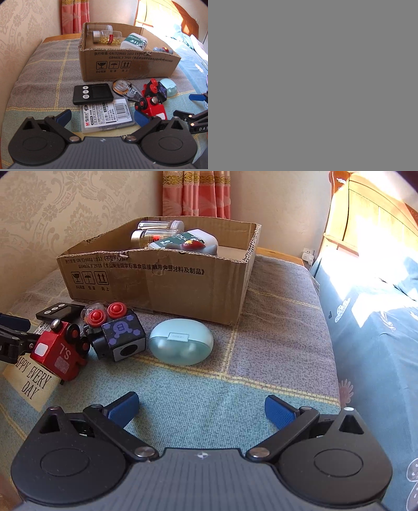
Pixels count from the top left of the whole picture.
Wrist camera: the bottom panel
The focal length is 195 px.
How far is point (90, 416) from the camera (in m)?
0.071
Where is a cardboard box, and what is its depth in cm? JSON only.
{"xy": [156, 286], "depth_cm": 19.0}
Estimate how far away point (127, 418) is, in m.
0.116
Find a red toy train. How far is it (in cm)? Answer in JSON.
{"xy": [57, 351], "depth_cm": 13.0}
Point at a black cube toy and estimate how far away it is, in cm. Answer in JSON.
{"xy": [117, 333], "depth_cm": 15.8}
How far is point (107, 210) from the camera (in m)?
0.448
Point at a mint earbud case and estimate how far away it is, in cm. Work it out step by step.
Pixel: (181, 341)
Opposite edges: (149, 342), (213, 342)
Span in pixels = 213 − 149 = 64 px
Actual span ≈ 5.8 cm
Depth = focal length × actual span ÷ span in pixels = 195 × 5.8 ÷ 64 = 17.7 cm
